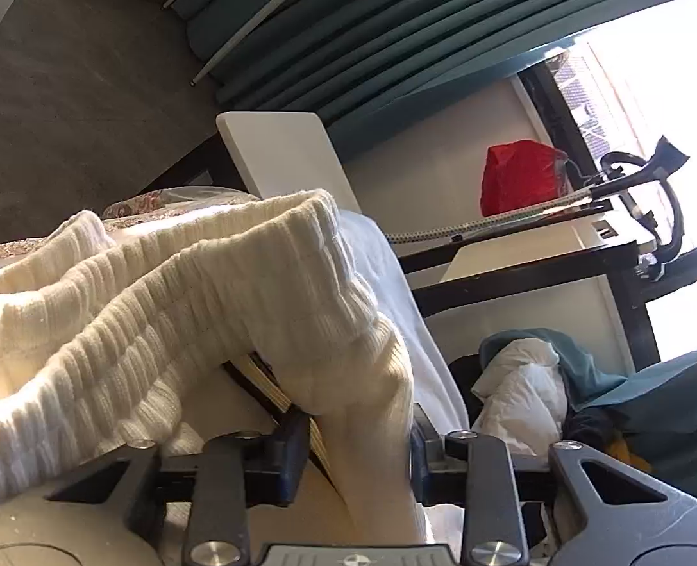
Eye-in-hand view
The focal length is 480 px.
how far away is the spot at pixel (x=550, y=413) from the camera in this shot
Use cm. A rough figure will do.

About 105cm from the camera.

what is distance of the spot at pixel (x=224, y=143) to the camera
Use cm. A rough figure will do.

Maybe 78cm.

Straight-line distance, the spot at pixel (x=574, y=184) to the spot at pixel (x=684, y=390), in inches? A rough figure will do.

I get 27in.

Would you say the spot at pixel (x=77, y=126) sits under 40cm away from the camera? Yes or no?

no

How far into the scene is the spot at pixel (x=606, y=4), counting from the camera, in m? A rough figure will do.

Around 1.01m.

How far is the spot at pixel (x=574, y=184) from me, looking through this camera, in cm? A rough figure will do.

I'd say 115cm.

